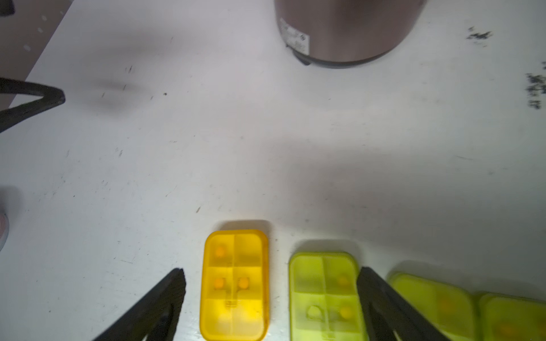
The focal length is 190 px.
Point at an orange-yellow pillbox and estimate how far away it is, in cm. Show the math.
Location: (234, 285)
Edge pixels: (201, 285), (268, 285)
Size in pixels = 268 − 201 = 67 px
Real size ≈ 7.1 cm
Depth = focal length × real size ÷ size in pixels = 190 × 7.1 ÷ 67 = 20.1 cm
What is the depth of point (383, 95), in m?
0.256
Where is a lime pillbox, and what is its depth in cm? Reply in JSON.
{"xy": [323, 295], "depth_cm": 18.3}
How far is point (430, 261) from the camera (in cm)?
19.5
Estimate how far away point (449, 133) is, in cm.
22.9
